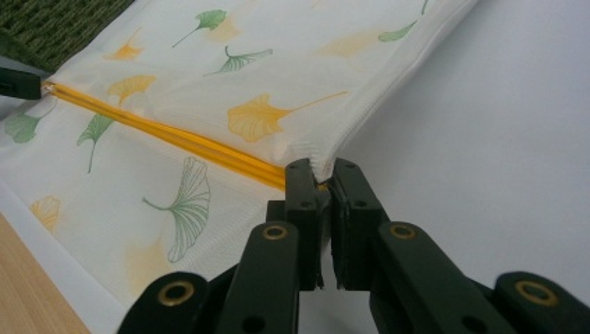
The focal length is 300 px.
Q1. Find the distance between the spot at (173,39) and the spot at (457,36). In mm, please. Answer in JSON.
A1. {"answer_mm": 257}

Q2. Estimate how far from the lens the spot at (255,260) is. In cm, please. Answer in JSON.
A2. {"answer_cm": 6.2}

